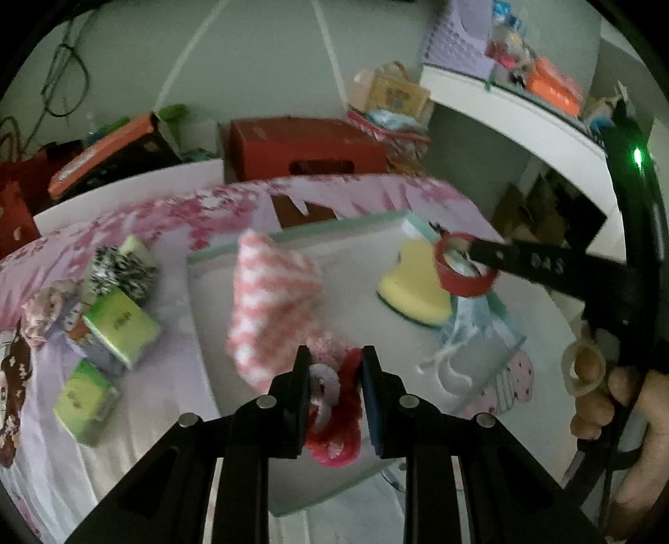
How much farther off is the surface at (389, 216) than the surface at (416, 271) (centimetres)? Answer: 7.9 centimetres.
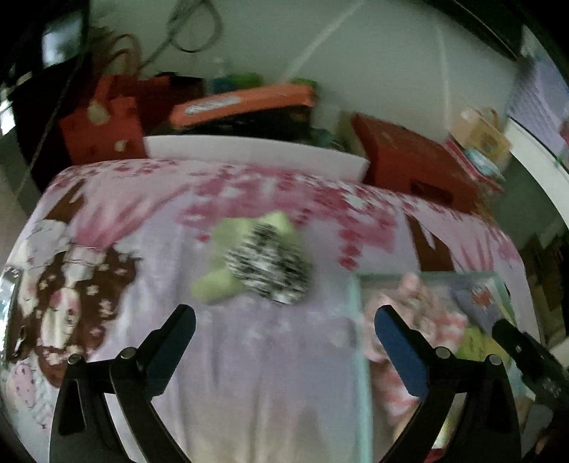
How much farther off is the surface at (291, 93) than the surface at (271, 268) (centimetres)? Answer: 8.8 centimetres.
